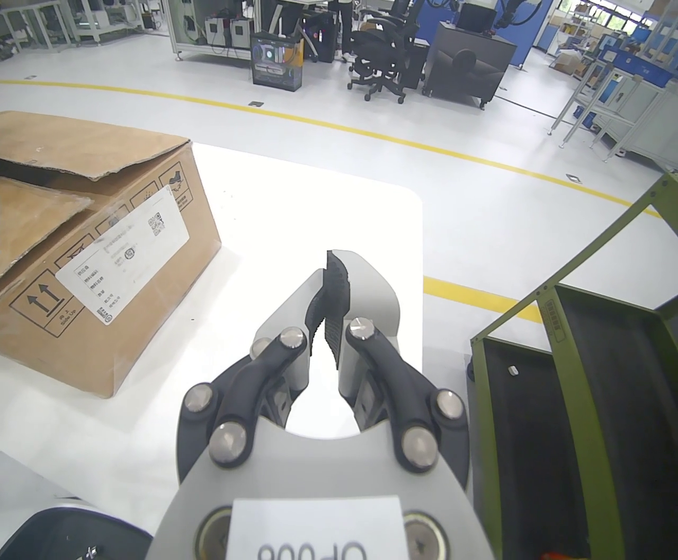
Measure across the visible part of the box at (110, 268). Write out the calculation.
Actual size ≈ 28.7 cm
Opposite edges: (110, 124), (110, 396)
Size in pixels = 396 - 124 = 272 px
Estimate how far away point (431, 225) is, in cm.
149.6
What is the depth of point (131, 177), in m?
0.222
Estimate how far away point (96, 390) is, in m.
0.232
